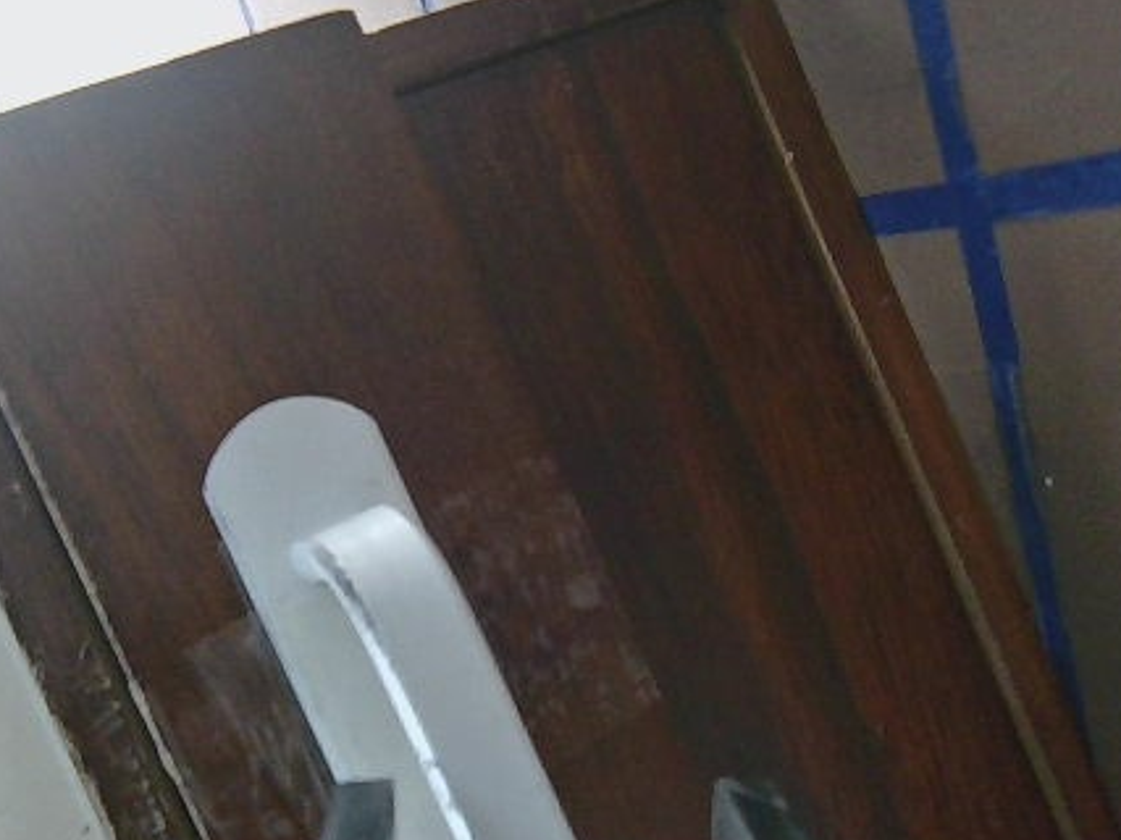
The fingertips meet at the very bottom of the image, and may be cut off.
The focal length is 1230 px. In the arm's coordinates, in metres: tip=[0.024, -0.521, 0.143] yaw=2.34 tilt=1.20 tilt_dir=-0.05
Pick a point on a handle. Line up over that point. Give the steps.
Handle: at (368, 618)
Going straight down, the gripper lands at: (555, 826)
Offset right in the picture ≈ -0.028 m
Offset up in the picture ≈ 0.020 m
Picture right, in the arm's axes = (cos(yaw), sin(yaw)) = (cos(2.34), sin(2.34)) = (-0.696, 0.718)
Picture up, in the arm's axes = (-sin(yaw), cos(yaw)) = (-0.718, -0.696)
Move = offset right × picture right + offset up × picture up = -0.028 × (-0.696, 0.718) + 0.020 × (-0.718, -0.696) = (0.005, -0.034) m
New position = tip + move = (0.024, -0.521) + (0.005, -0.034) = (0.029, -0.555) m
Length of the move = √(0.005² + (-0.034)²) = 0.034 m
Lined up before moving (within 0.02 m)? 0.034 ≥ 0.02, so no
